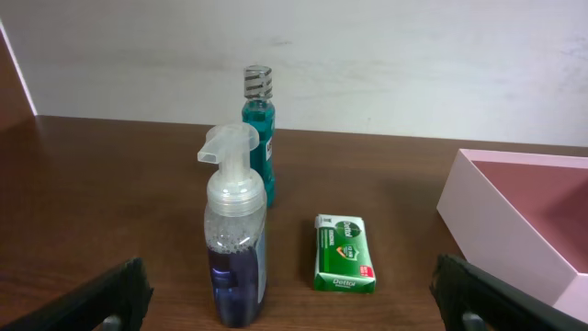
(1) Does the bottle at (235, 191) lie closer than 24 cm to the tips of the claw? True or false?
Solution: true
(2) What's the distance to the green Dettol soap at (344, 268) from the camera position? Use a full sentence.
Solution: As far as I can tell, the green Dettol soap at (344, 268) is 28.1 cm from the camera.
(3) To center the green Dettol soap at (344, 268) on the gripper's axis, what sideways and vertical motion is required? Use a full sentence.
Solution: The sideways and vertical offset from the gripper's axis to the green Dettol soap at (344, 268) is 4.7 cm to the right and 13.8 cm down.
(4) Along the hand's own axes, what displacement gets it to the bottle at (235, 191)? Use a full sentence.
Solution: In the end effector's own frame, reaching the bottle at (235, 191) takes a move of 3.9 cm to the left, 3.1 cm down and 10.0 cm forward.
